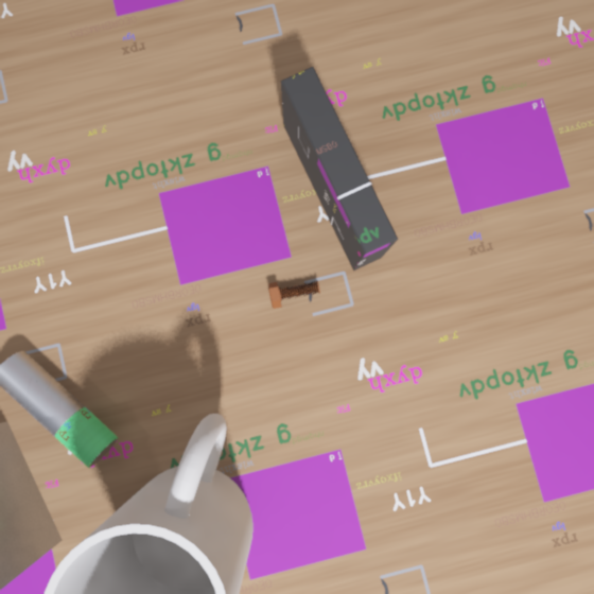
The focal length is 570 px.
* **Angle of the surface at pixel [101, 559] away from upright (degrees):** 0
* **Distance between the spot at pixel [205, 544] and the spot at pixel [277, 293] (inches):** 5.4
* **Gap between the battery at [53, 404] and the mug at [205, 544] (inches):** 1.1
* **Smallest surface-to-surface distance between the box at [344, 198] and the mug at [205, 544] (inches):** 3.9
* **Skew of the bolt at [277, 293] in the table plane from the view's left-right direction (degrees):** 11
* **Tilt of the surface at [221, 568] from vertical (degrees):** 1
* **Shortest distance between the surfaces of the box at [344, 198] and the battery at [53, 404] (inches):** 6.2
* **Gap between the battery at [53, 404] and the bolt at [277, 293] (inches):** 4.3
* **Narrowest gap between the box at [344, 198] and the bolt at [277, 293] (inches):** 0.8
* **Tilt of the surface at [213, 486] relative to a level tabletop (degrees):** 90
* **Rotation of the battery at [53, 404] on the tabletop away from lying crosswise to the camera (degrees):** 41
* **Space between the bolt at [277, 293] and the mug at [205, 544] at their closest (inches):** 2.7
